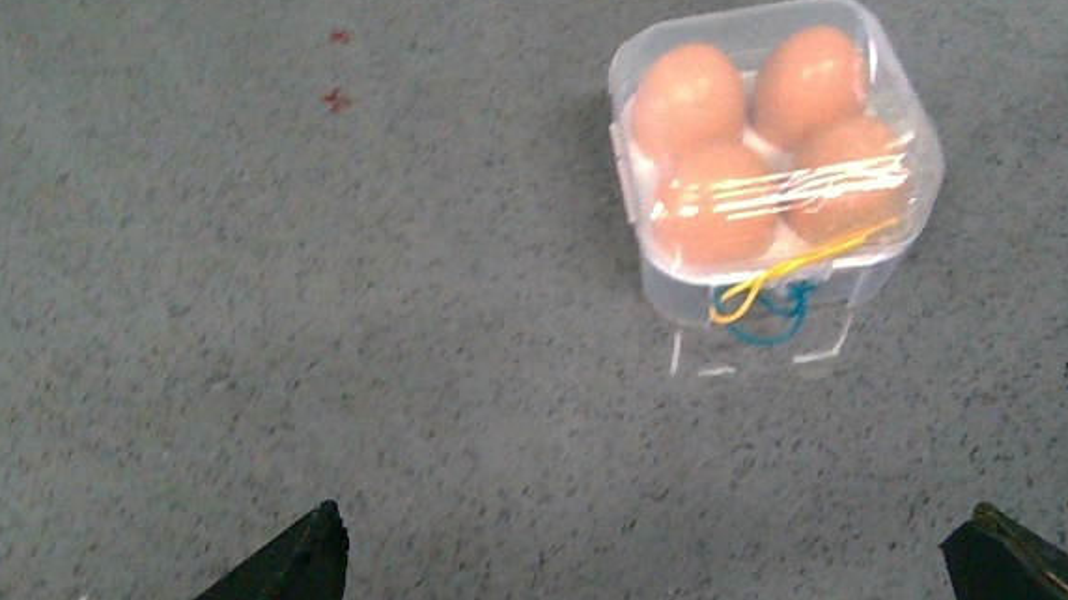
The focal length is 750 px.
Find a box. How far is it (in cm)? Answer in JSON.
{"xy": [809, 236], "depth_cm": 24.3}
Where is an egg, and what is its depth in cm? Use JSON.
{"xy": [813, 81], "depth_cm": 25.6}
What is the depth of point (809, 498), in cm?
24.2
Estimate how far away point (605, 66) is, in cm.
34.6
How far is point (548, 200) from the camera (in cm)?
30.7
